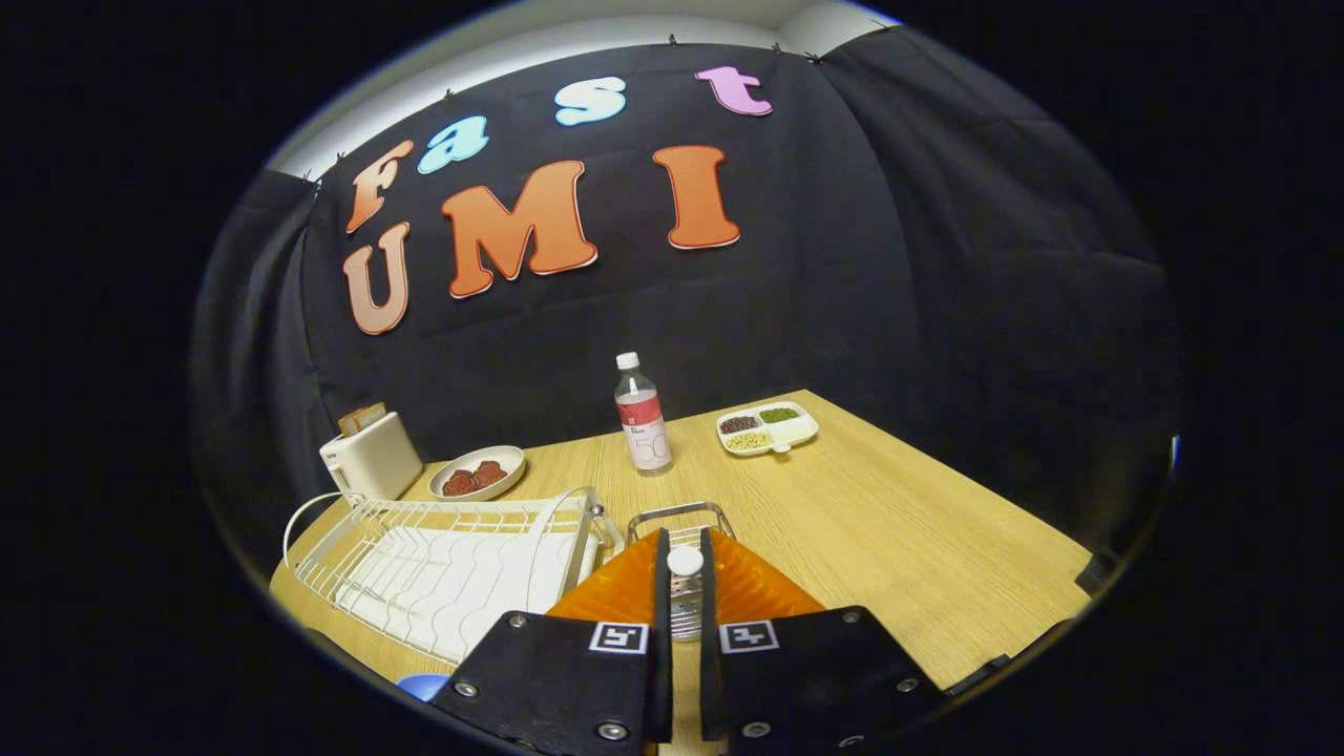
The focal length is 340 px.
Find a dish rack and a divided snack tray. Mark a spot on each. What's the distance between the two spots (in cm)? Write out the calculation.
Dish rack: at (422, 565), depth: about 26.4 cm
Divided snack tray: at (791, 432), depth: about 48.0 cm
Difference in the image plane: about 49.5 cm
Depth difference = 48.0 - 26.4 = 21.6 cm
Total distance = sqrt(difference in the image plane^2 + depth difference^2) = sqrt(49.5^2 + 21.6^2) = 54.0 cm
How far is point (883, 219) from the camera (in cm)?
64.4
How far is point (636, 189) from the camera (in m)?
0.591
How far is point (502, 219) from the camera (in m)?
0.571
